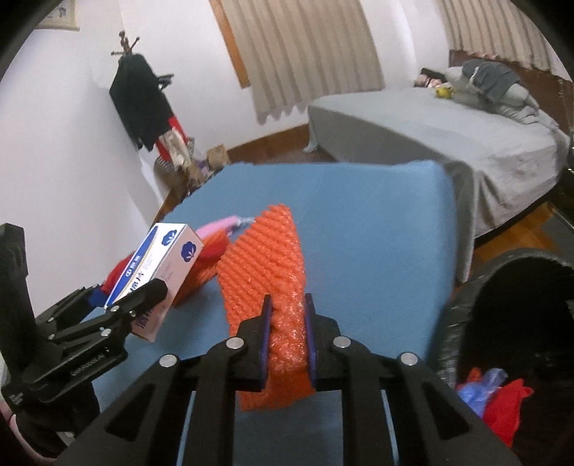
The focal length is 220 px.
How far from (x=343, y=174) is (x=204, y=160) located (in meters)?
2.254

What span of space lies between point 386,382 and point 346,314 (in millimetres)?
146

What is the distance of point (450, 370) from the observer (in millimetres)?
111

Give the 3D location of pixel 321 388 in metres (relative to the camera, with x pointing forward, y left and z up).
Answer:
(0.064, -0.012, -0.050)

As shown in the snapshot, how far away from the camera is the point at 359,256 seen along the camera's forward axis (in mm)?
253

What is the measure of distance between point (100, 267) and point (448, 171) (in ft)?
4.838

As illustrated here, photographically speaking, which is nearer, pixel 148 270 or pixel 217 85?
pixel 148 270

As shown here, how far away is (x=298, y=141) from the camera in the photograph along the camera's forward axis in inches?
92.26

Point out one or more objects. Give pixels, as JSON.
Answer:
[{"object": "black-lined trash bin", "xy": [520, 305]}, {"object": "orange foam net sleeve", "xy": [265, 258]}]

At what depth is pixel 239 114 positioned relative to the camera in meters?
2.087

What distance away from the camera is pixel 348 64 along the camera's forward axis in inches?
70.90

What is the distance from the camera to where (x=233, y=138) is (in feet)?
7.384

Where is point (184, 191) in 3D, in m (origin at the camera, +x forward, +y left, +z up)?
(1.838, 0.952, 0.490)

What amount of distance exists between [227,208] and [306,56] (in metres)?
2.330

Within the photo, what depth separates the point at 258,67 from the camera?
5.645 ft

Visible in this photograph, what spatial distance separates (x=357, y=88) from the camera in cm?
201.6

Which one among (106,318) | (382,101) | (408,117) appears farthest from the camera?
(382,101)

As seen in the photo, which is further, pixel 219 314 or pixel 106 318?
pixel 219 314
